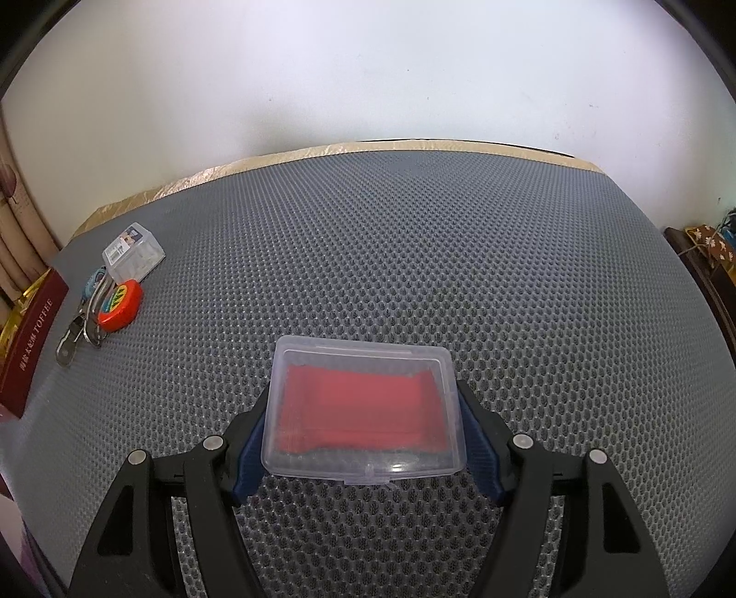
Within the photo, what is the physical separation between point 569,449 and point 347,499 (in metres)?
0.11

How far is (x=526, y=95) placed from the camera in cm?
27.5

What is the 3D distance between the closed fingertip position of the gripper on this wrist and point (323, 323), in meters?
0.05

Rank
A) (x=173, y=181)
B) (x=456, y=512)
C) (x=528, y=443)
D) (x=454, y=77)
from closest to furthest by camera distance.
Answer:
(x=528, y=443) → (x=456, y=512) → (x=454, y=77) → (x=173, y=181)

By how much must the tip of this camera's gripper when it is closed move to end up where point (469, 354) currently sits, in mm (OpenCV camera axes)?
(52, -15, 11)

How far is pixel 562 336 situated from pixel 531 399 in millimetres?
48

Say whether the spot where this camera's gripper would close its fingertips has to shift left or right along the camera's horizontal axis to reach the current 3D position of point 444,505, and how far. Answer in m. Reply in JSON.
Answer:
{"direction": "right", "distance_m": 0.032}

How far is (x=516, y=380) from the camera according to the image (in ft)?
0.42

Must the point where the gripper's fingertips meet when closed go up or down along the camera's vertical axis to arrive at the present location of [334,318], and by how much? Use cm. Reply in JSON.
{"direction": "up", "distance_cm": 3.3}

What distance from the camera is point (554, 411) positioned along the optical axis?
0.11m

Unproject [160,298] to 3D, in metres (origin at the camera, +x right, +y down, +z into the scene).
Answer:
(-0.181, -0.012, 0.199)

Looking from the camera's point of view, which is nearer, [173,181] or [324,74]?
[324,74]

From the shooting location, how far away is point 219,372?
14.9 centimetres

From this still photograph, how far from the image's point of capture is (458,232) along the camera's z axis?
0.20 meters

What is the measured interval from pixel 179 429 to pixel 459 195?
0.29 metres

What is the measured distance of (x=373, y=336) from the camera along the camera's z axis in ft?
0.51

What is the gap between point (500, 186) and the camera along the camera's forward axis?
247mm

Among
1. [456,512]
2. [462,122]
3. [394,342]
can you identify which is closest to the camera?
[456,512]

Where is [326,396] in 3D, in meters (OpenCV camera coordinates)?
(-0.014, 0.028, 0.092)

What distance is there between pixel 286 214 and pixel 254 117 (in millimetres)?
254

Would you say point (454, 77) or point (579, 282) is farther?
point (454, 77)

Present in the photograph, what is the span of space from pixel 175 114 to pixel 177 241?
0.971 ft

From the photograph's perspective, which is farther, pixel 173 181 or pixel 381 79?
pixel 173 181

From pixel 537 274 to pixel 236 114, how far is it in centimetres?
46.5

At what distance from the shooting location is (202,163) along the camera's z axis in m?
0.40

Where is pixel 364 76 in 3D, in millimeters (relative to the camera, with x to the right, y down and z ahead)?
(-4, -329, 292)

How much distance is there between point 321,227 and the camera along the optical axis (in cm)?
22.5
